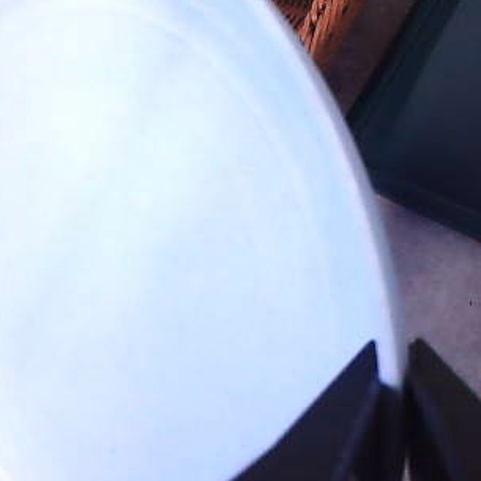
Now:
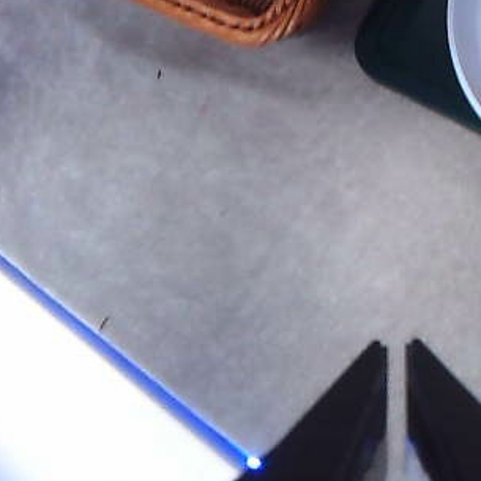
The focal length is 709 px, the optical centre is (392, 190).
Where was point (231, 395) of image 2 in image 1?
out of view
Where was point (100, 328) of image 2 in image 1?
hidden
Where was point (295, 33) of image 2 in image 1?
hidden
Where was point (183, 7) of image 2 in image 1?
hidden
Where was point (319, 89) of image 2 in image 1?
hidden
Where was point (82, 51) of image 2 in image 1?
hidden
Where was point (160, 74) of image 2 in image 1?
hidden
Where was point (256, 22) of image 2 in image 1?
hidden
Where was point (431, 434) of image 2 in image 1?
on the gripper
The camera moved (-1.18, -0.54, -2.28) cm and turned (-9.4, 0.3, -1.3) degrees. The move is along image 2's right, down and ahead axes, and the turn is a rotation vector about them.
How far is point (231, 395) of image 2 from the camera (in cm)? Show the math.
Match in image 1: out of view, so can't triangulate
Depth by eye ~ 38.5 cm
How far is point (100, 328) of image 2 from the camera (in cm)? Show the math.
Match in image 1: hidden, so can't triangulate
Depth by eye ~ 42.4 cm
